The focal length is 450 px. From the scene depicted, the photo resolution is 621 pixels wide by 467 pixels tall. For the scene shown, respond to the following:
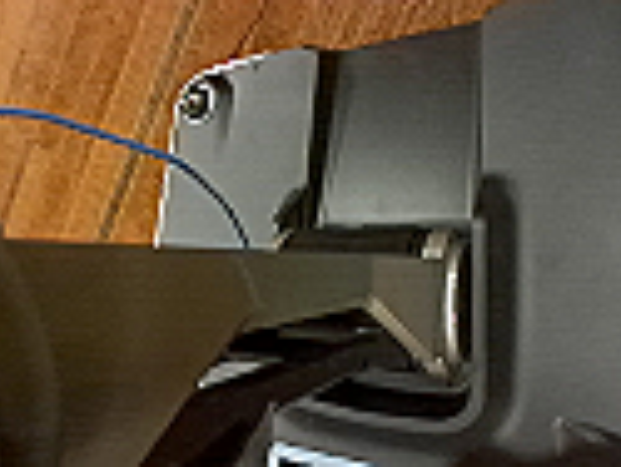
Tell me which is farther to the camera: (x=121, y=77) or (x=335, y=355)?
(x=121, y=77)

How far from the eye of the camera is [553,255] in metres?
0.360

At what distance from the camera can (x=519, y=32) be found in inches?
16.03

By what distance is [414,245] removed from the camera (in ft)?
1.106

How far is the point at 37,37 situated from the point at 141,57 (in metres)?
0.384

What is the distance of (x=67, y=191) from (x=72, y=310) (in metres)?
1.224

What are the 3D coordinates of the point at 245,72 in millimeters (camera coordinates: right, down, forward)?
(-81, -207, 583)

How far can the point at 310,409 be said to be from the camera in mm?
422

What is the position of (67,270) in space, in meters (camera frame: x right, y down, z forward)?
(-0.059, 0.009, 0.117)

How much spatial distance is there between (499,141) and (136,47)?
97.3cm

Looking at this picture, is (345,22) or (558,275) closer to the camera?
(558,275)

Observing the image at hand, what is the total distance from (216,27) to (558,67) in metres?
0.781

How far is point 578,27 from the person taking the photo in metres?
0.381

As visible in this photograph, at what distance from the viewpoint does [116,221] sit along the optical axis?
110.8 cm

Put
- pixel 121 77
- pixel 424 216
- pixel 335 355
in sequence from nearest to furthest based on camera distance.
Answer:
pixel 335 355
pixel 424 216
pixel 121 77

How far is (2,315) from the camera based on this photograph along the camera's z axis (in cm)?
9.2

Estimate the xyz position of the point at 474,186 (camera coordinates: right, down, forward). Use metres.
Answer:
(0.158, -0.046, 0.419)

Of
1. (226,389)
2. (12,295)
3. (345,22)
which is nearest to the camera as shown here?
(12,295)

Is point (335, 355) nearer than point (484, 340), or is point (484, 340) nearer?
point (335, 355)

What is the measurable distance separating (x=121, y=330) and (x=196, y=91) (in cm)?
52.6

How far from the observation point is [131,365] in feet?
0.410

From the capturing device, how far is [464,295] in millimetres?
336

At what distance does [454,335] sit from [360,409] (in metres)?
0.128
